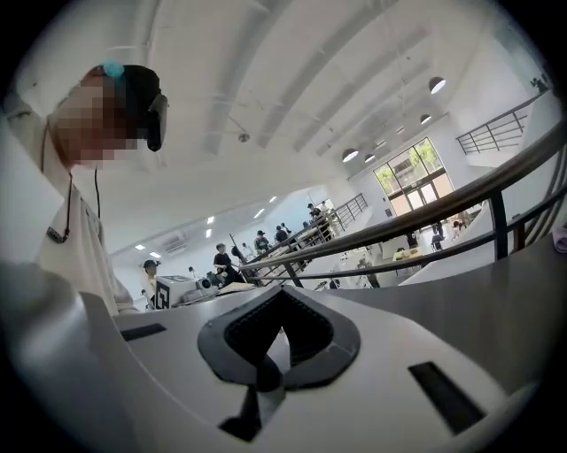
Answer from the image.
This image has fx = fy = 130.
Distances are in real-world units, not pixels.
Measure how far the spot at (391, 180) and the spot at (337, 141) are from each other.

2.71 m

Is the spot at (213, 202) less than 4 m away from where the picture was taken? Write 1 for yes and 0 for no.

1

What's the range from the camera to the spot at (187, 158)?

2.16 m

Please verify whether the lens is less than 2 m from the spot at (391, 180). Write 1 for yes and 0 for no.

0

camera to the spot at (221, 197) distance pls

2.57 m

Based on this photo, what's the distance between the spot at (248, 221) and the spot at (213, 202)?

2.13 m

